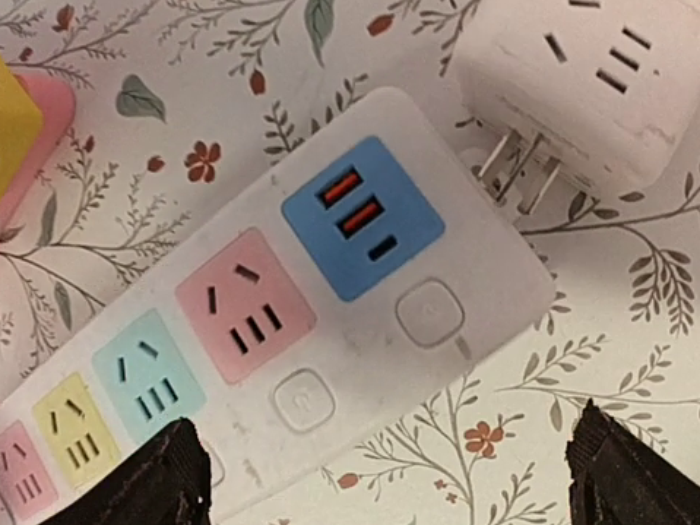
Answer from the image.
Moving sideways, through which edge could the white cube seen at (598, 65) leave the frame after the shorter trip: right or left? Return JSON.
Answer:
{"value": "right"}
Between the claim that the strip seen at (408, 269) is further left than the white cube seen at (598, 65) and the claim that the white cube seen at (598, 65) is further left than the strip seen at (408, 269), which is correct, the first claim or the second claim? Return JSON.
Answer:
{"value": "the first claim"}
